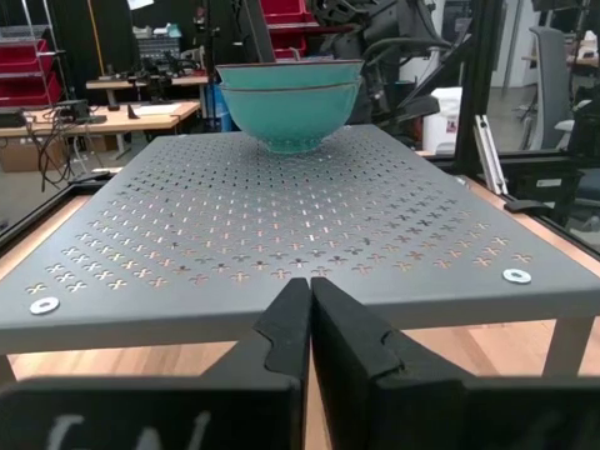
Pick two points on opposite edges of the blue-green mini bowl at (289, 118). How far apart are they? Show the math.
True span ≈ 9.4 cm
Edge pixels: (234, 121), (349, 115)
Span in the image = √((349 − 234)² + (121 − 115)²) = 115 px
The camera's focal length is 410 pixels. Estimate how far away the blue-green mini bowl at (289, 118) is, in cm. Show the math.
Distance from the camera = focal length × true span / span in the image = 410 × 9.4 / 115 = 33.5 cm
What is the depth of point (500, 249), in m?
0.166
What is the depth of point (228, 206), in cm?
22.9
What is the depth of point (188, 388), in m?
0.034
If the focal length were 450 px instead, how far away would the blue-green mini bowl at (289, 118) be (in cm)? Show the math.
Distance from the camera = focal length × true span / span in the image = 450 × 9.4 / 115 = 36.8 cm
